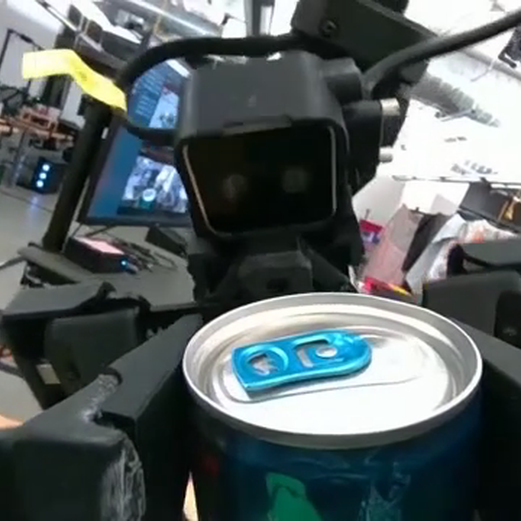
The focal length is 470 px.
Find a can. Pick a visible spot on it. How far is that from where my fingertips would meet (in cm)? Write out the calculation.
Where the fingertips would meet: pixel (313, 347), depth ≈ 11.0 cm
Can: pixel (342, 447), depth ≈ 6.5 cm
Ahead = object depth − fingertip depth = 6.5 − 11.0 = -4.5 cm
Right of the fingertips ≈ 0.0 cm
Down from the fingertips ≈ 0.6 cm
Distance = √(ahead² + right² + down²) = √((-4.5)² + 0.0² + 0.6²) = 4.5 cm
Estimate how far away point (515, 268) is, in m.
0.143
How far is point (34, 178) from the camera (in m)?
5.326
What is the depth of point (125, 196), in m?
1.110
